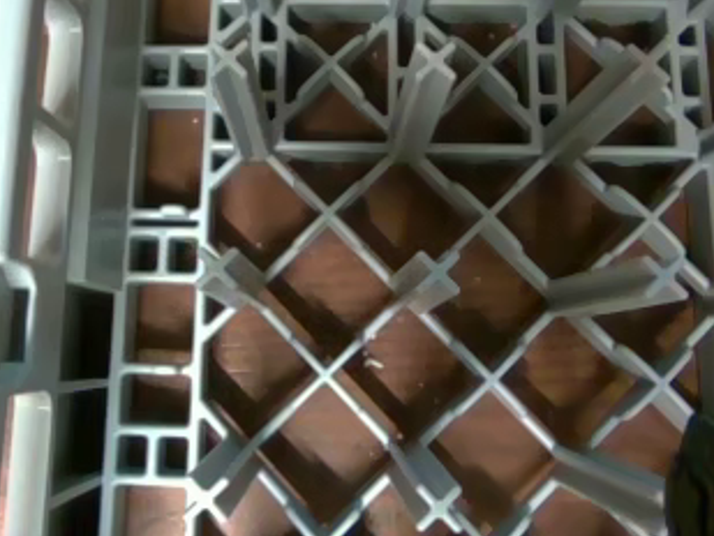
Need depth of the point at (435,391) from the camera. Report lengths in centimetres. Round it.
27 cm.
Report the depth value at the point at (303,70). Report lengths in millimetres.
272 mm.
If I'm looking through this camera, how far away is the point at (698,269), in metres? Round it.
0.27 m.
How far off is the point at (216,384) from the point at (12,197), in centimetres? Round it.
12 cm.
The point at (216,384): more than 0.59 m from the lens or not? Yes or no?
No.
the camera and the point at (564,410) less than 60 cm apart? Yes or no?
Yes.
